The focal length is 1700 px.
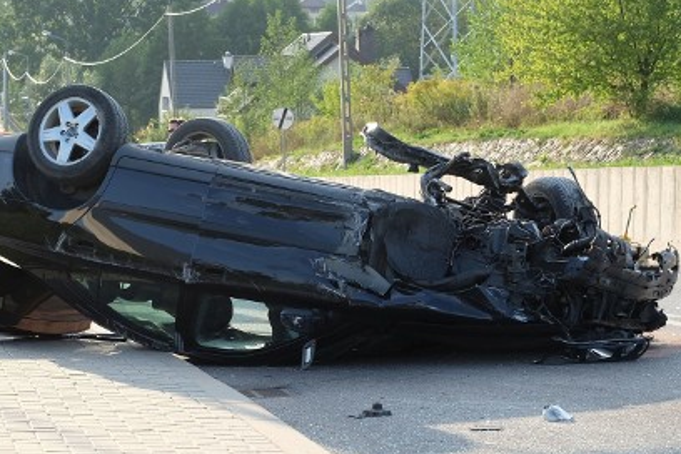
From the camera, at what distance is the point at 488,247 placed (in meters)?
11.5

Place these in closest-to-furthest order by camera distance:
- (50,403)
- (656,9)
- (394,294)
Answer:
(50,403)
(394,294)
(656,9)

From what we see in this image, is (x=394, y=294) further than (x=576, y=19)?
No

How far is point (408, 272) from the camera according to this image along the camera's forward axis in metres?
11.4

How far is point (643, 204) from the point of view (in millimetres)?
29976

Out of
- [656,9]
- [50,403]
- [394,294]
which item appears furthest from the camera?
[656,9]

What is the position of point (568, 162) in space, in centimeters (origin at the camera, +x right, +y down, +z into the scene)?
(486, -137, 3625)

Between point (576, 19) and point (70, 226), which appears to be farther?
point (576, 19)

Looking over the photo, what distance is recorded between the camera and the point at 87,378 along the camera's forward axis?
10.7m

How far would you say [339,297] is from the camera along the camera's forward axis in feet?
37.1

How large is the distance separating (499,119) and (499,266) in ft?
109

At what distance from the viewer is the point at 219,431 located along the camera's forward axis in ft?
28.4

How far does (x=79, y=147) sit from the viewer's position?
12.1 metres

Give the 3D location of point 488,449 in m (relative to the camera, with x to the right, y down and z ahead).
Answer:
(0.75, 1.13, 8.54)

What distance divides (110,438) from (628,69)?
29677 millimetres

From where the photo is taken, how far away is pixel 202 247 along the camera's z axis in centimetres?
1157

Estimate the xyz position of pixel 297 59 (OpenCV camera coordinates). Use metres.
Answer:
(-1.66, -6.52, 66.10)

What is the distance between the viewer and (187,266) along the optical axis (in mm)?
11571

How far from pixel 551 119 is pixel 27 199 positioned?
31070mm

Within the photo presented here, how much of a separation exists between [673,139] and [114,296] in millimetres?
23018

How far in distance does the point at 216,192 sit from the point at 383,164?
34.5 m

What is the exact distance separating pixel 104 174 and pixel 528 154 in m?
27.8

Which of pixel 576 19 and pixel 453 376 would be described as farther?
pixel 576 19
